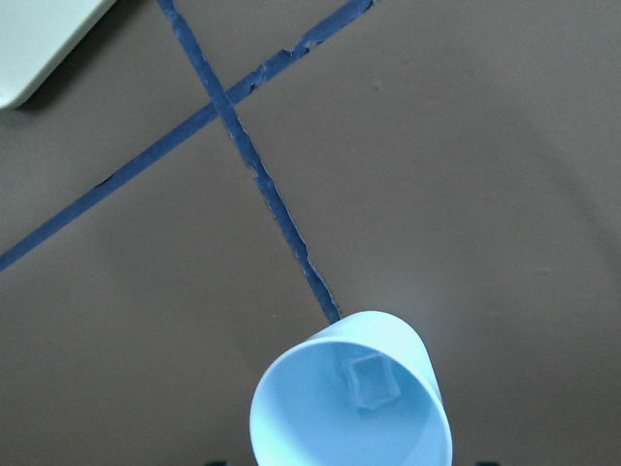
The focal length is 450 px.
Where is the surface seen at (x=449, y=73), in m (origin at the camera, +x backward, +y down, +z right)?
(-0.223, -0.079, 0.069)

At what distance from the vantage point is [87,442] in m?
0.31

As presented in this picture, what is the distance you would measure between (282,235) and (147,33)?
14.7 centimetres

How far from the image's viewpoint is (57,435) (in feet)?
1.04

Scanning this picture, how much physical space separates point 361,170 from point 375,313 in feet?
0.25

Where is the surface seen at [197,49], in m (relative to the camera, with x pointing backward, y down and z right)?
(-0.261, -0.106, -0.066)

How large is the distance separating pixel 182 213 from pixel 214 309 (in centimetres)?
6.1

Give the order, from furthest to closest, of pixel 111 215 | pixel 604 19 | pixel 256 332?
pixel 111 215 > pixel 256 332 > pixel 604 19

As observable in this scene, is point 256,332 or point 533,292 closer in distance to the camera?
point 533,292

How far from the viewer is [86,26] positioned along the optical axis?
27.1cm

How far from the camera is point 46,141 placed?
29.7cm

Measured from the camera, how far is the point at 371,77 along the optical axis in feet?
0.77

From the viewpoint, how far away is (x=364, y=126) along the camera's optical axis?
237mm

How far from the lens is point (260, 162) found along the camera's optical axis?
0.26 metres

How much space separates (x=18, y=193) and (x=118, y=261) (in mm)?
92

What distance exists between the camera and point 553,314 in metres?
0.22

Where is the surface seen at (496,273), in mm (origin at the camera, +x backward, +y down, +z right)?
(-225, 21, 92)

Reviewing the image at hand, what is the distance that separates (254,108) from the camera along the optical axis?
254 mm

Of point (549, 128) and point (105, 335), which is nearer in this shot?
point (549, 128)

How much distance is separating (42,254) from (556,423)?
1.074ft

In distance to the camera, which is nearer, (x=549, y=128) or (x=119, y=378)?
(x=549, y=128)

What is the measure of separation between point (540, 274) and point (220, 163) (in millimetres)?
181

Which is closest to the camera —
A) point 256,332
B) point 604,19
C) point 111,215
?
point 604,19
